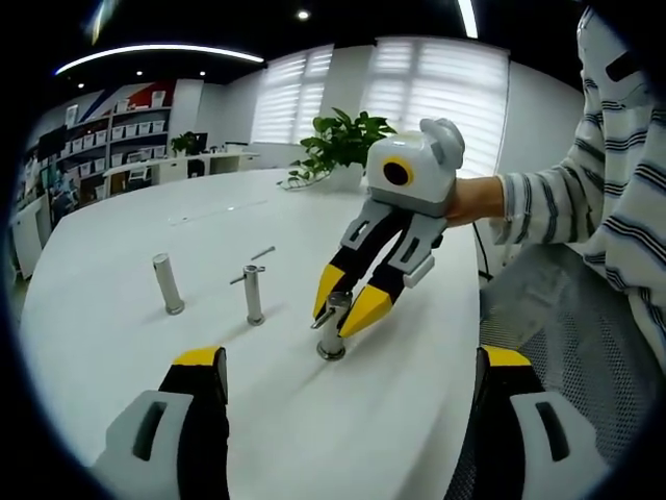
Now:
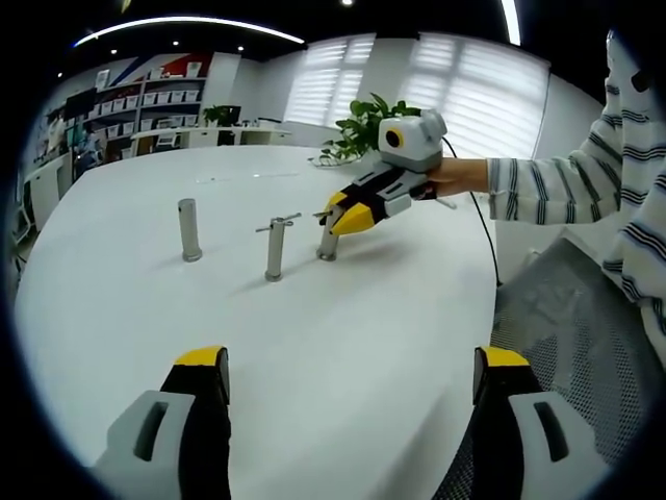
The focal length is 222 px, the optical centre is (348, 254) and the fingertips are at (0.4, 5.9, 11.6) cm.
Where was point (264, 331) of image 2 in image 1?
[255, 378]
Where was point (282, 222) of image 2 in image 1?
[254, 270]
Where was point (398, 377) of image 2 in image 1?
[393, 401]
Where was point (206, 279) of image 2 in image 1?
[190, 330]
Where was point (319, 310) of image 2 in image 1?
[305, 349]
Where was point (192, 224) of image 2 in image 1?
[169, 279]
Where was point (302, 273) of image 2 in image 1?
[283, 313]
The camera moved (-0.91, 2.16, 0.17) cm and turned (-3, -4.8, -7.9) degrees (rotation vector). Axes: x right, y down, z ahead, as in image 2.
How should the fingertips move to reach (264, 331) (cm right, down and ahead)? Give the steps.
In image 1: (255, 378)
Lens distortion: too large to triangulate
Depth ≈ 16.0 cm
Right of the camera ≈ -6.6 cm
Down from the camera ≈ 6.1 cm
Offset = (right, down, depth) − fingertips = (-6.6, 6.1, 16.0) − (0.4, 5.9, 11.6) = (-7.0, 0.2, 4.4) cm
If I closed now, would that point be between the fingertips? no
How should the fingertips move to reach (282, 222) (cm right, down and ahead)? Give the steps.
In image 1: (254, 270)
Lens distortion: small
Without the rotation = (254, 270) rotated by (3, 4.8, 7.9) degrees = (275, 247)
Disparity in y = 247 − 222 = 25 px
Pixels from centre = 247 − 254 = -7 px
Depth = (focal length × move down − pixels from centre × move ahead) ÷ disparity = (222 × 2.16 − (-7) × 0.17) ÷ 25 = (479.52 − (-1.19)) ÷ 25 = 480.71 ÷ 25 = 19.2 cm
Right of the camera ≈ -5.9 cm
Down from the camera ≈ -2.9 cm
Offset = (right, down, depth) − fingertips = (-5.9, -2.9, 19.2) − (0.4, 5.9, 11.6) = (-6.3, -8.8, 7.6) cm
If I closed now, would that point be between the fingertips? no
